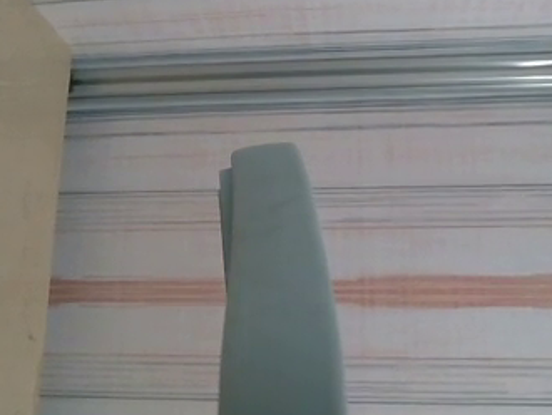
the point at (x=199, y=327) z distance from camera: 73.8 cm.
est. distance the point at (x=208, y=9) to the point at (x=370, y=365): 41.6 cm.
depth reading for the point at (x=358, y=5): 66.7 cm.
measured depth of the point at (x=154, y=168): 78.9 cm.
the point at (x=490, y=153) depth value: 75.3 cm.
